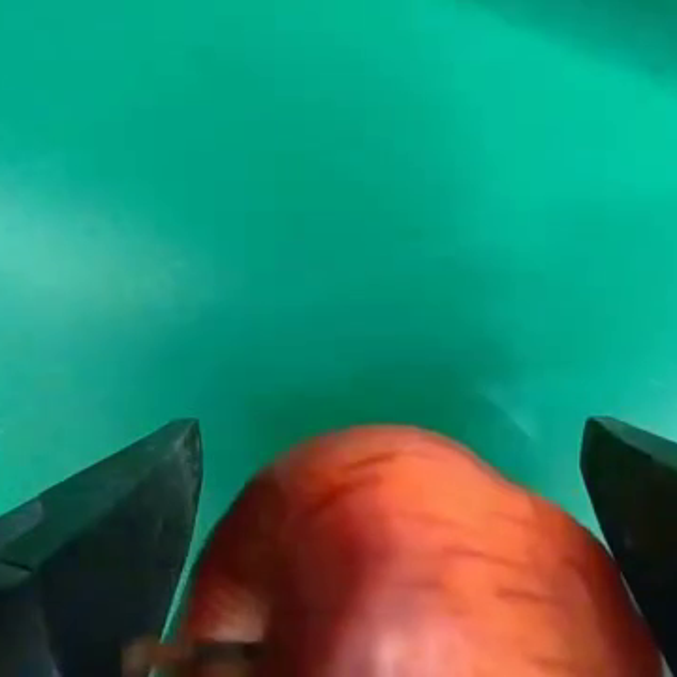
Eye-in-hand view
1. Are my fingertips within 6 centimetres of the fruit near (410, 553)?
Yes
